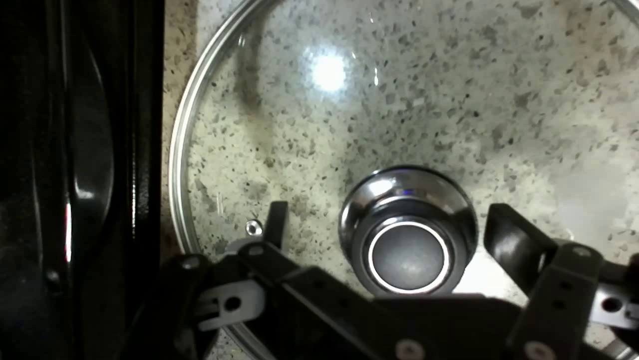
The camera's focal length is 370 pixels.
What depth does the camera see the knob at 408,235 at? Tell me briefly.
147 mm.
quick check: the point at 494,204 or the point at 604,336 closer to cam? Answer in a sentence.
The point at 494,204 sits closer.
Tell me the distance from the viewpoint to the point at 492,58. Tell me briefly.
Somewhere near 170 mm.
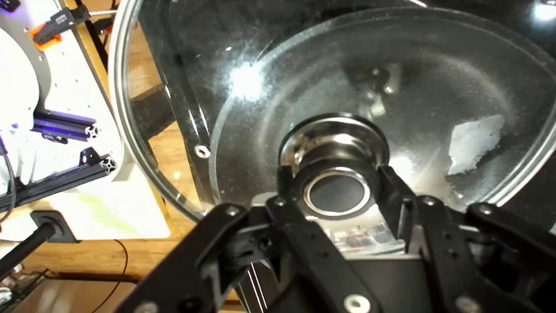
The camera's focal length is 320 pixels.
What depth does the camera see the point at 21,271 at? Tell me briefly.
2447 mm.
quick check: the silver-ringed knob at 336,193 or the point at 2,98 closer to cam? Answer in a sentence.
The silver-ringed knob at 336,193 sits closer.
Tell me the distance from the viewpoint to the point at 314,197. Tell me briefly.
Somewhere near 160 mm.
